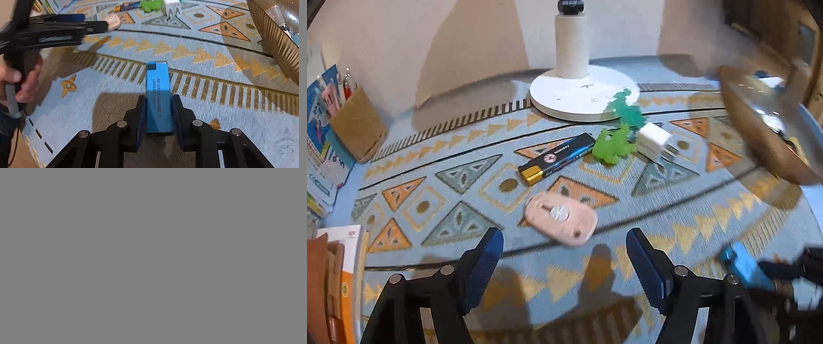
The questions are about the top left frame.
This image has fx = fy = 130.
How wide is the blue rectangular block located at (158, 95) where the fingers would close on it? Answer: approximately 0.9in
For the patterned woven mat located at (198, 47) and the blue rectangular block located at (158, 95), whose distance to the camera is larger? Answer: the patterned woven mat
